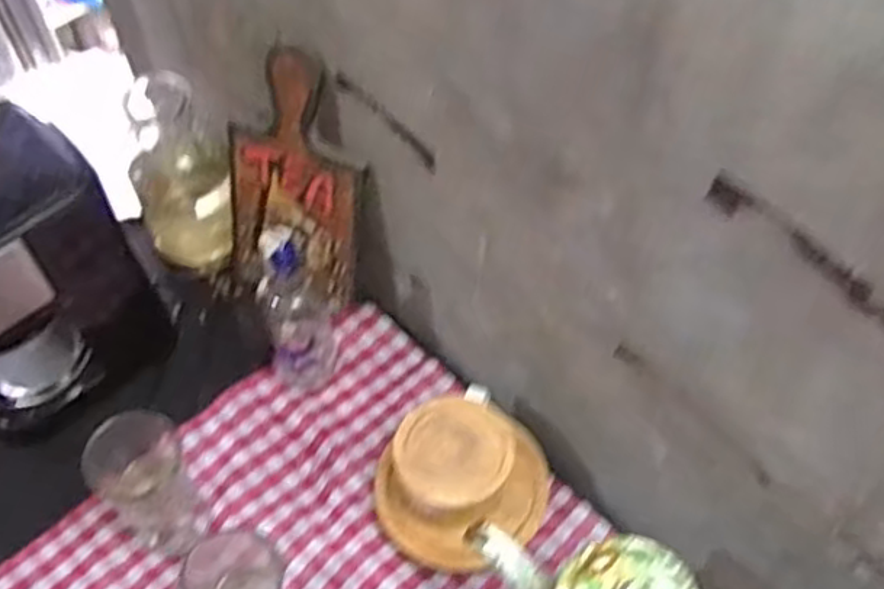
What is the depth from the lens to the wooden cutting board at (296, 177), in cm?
81.7
